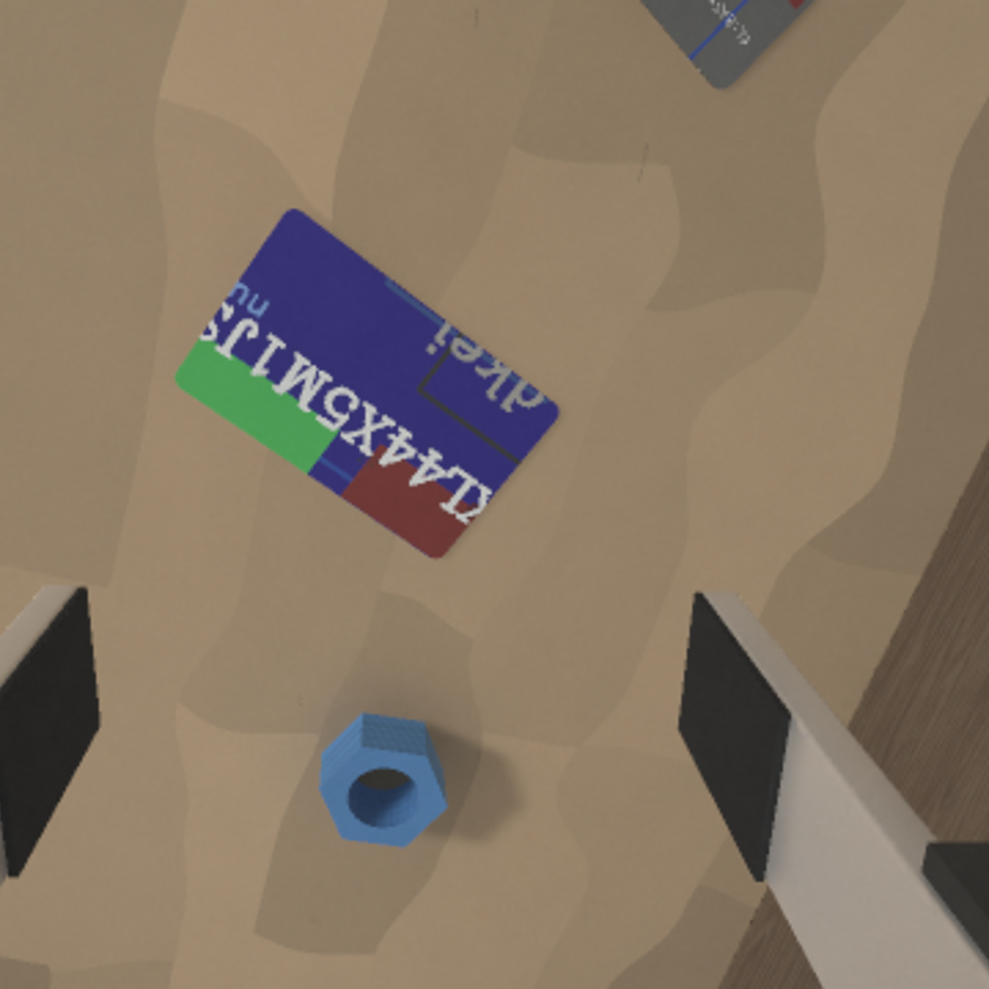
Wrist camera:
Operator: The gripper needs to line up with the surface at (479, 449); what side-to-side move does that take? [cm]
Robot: It comes to 2.2cm to the right.
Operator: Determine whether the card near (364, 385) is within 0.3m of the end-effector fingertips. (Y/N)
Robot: Y
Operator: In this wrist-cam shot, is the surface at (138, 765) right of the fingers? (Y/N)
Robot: N
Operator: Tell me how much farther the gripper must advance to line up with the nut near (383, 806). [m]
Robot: It's 0.124m.
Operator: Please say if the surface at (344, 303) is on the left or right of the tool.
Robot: The answer is left.
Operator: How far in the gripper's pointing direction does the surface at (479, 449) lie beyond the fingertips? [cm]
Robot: Estimated 12.8cm.
